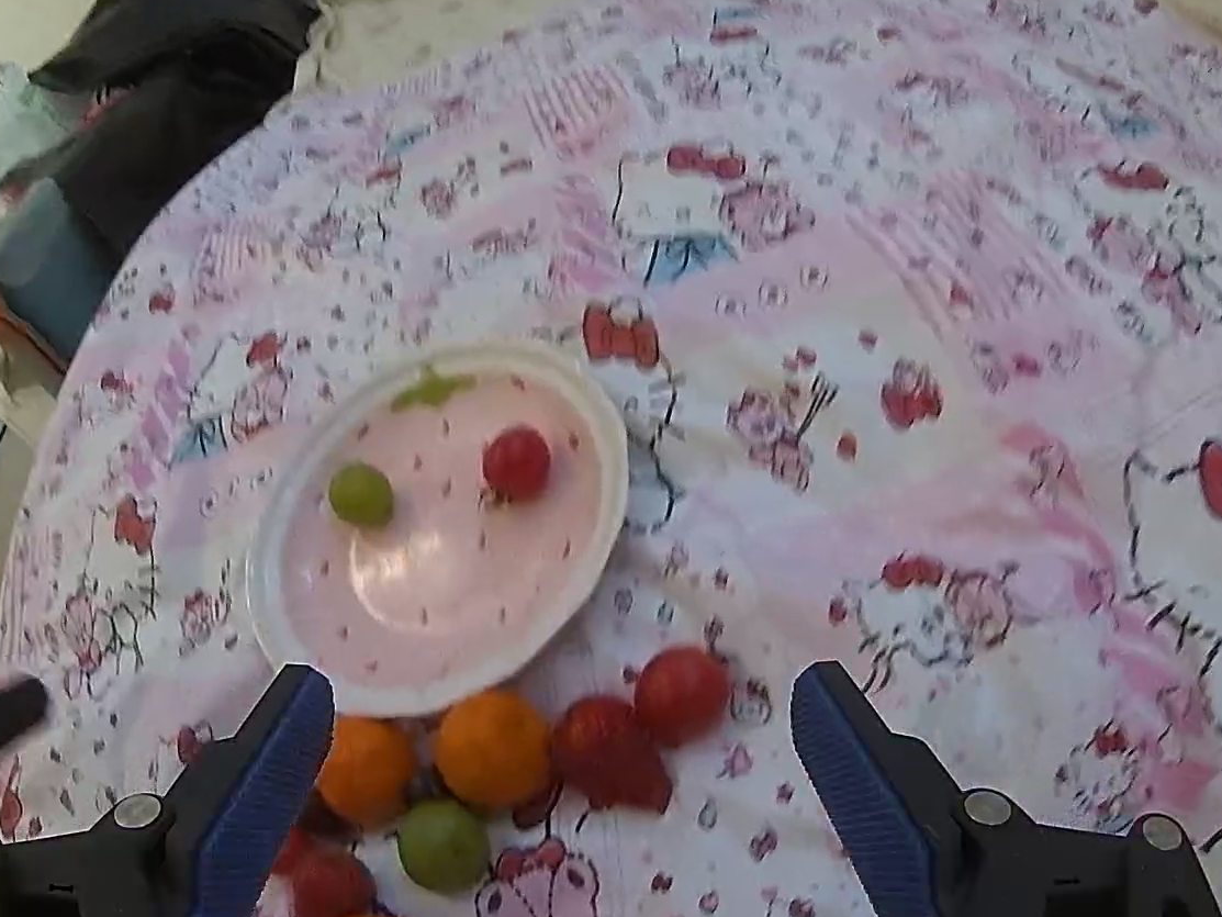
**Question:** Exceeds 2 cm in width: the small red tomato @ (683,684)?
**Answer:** yes

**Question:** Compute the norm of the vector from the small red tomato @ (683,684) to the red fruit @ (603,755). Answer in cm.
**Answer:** 3.5 cm

